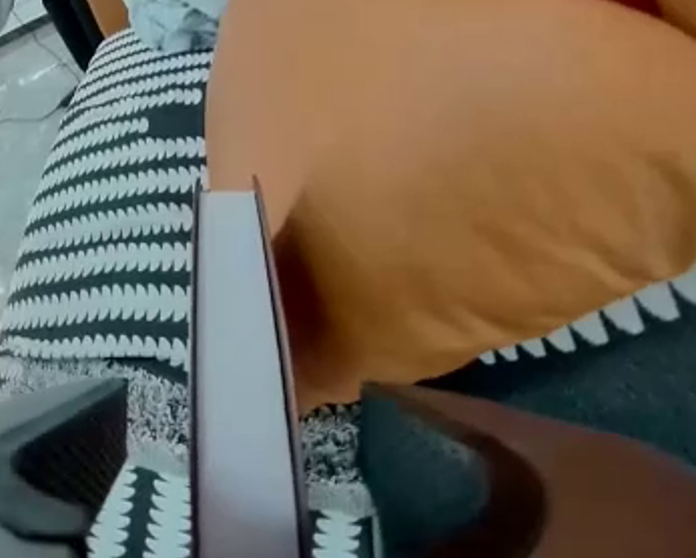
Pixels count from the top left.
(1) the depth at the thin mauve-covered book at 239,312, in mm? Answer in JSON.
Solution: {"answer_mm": 92}
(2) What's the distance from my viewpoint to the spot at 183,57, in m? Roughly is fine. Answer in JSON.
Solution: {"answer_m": 0.45}
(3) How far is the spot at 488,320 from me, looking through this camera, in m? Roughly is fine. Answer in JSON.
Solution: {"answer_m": 0.10}
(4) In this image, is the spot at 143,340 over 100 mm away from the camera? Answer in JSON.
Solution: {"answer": true}
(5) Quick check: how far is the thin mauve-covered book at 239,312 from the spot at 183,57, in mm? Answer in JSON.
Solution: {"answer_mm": 644}
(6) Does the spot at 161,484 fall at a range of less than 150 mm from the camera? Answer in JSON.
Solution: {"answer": false}
